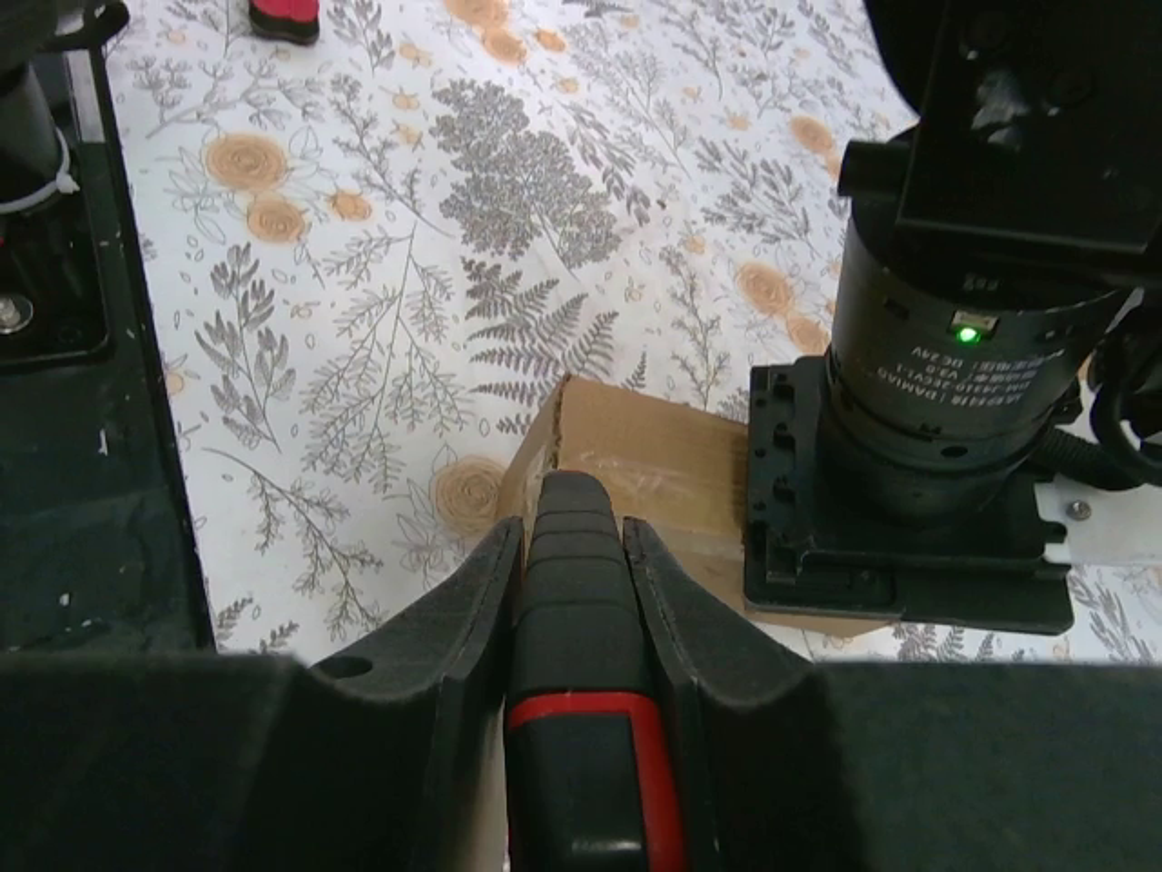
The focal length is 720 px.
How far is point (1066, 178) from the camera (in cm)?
10.2
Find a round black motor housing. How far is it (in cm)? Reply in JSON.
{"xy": [954, 355], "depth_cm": 14.4}
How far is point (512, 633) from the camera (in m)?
0.102
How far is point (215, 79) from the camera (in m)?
0.384
